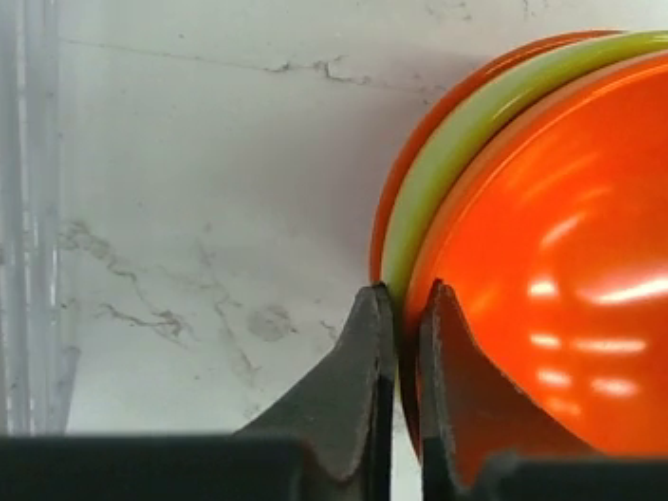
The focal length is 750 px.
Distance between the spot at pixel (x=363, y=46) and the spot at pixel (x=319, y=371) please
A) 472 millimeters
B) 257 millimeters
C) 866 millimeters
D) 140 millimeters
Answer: D
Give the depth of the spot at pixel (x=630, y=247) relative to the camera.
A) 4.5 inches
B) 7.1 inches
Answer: B
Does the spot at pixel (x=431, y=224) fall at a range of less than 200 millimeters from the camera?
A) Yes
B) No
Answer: A
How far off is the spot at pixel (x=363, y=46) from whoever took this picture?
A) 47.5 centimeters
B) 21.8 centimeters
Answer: B
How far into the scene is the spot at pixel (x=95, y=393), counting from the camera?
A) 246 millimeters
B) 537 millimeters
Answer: A
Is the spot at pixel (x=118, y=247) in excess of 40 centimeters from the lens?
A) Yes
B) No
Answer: B
